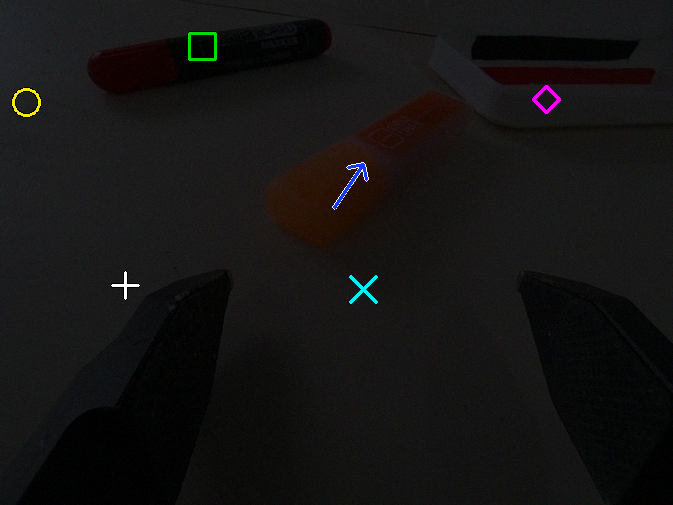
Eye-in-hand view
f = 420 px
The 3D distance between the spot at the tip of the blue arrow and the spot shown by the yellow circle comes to fifteen centimetres.
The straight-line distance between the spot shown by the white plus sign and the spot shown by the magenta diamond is nineteen centimetres.
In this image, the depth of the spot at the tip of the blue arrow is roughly fourteen centimetres.
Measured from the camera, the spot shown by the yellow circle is seventeen centimetres away.
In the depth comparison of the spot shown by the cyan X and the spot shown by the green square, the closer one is the spot shown by the cyan X.
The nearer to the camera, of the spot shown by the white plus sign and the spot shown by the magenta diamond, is the spot shown by the white plus sign.
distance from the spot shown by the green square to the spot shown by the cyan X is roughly fifteen centimetres
